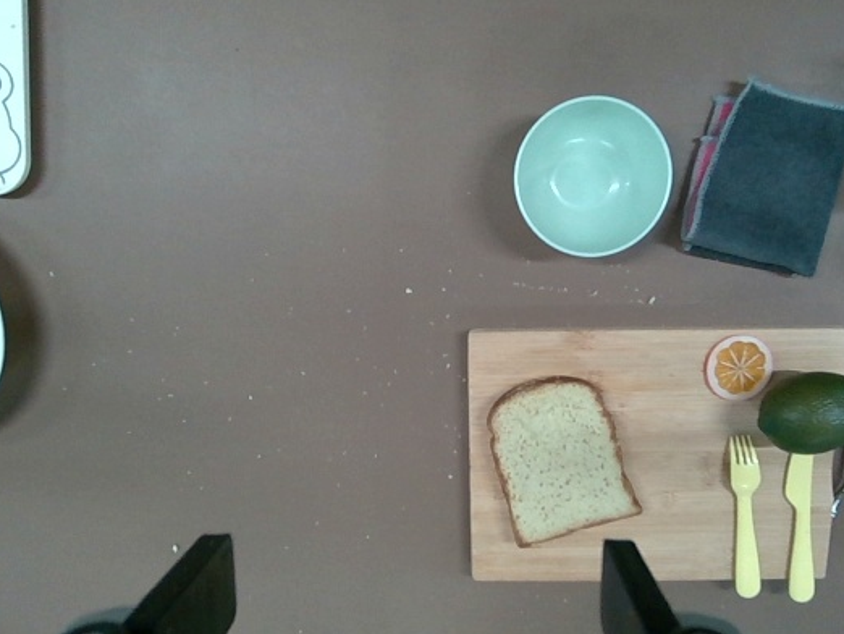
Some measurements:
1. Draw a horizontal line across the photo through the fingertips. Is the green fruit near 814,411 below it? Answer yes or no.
No
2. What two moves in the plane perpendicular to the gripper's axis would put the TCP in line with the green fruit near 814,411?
Right by 0.287 m and down by 0.044 m
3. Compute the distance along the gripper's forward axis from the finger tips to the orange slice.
0.369 m
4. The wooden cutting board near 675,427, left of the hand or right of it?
Right
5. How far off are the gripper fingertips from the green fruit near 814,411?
0.429 m
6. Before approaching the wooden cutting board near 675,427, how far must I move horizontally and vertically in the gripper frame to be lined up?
Right by 0.200 m and down by 0.075 m
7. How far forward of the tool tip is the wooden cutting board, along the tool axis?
0.379 m
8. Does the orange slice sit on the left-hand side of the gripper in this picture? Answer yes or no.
No
